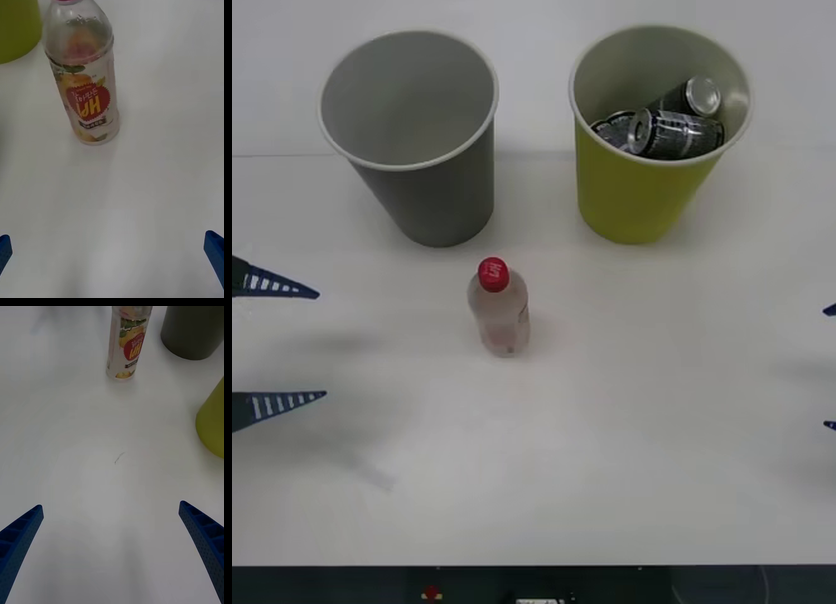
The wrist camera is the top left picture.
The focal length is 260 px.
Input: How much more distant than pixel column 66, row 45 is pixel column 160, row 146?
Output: About 0.117 meters.
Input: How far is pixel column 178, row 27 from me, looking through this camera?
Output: About 0.470 meters.
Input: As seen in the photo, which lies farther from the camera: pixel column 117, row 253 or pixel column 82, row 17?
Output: Pixel column 117, row 253.
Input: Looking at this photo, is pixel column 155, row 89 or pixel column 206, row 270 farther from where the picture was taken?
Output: Pixel column 155, row 89.
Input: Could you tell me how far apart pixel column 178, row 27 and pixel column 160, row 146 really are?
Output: About 0.248 meters.
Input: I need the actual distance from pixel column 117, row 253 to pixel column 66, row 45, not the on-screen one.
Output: About 0.219 meters.
